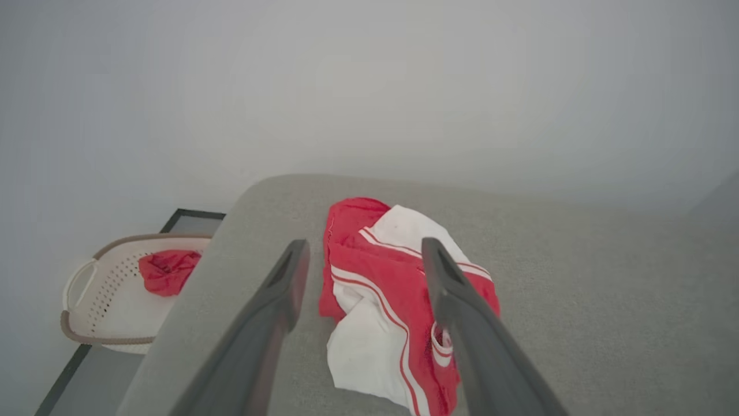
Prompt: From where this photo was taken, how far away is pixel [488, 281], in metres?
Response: Approx. 0.259 m

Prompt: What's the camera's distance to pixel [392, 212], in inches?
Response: Approx. 13.6 in

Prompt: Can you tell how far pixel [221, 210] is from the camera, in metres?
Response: Approx. 0.814 m

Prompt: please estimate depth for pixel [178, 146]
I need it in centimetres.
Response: Approx. 65.1 cm

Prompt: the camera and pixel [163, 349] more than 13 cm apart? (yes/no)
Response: Yes

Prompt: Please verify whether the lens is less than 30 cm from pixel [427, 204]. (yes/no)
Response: No

